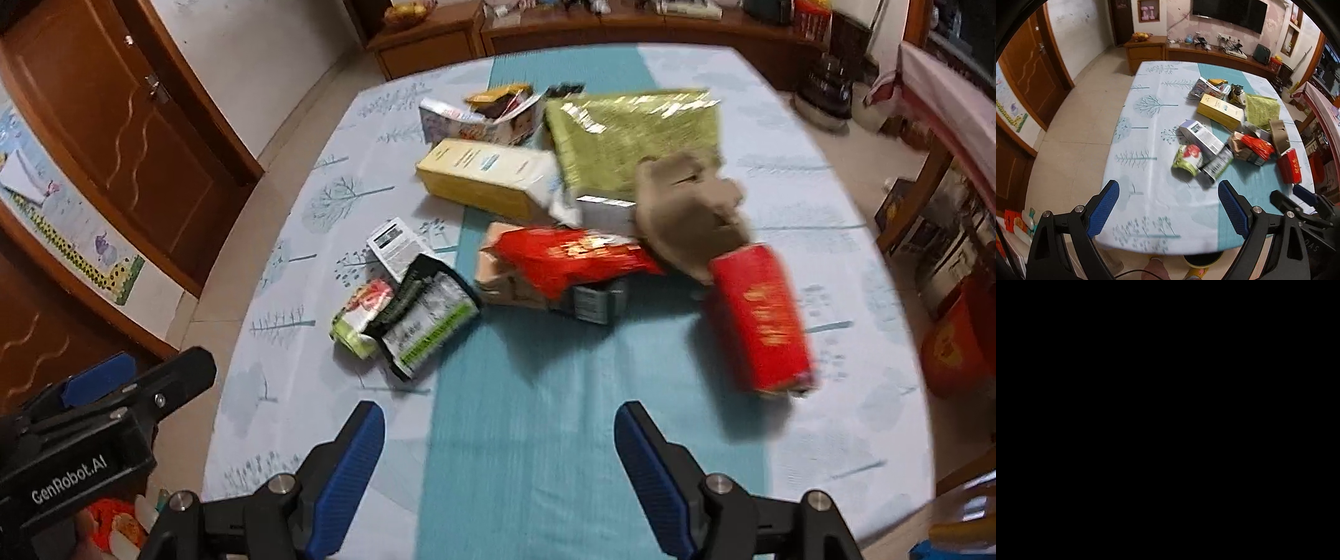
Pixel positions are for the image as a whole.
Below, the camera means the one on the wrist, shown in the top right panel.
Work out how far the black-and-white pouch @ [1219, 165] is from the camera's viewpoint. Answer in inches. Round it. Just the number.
9
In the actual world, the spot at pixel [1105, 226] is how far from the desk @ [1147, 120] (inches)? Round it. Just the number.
10
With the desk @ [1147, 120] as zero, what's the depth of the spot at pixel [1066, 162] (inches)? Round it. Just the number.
24
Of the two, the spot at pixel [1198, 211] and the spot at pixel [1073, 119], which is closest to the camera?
spot at pixel [1198, 211]
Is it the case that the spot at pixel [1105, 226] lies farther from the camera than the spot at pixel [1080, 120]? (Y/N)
N
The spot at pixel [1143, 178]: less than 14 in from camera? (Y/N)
Y
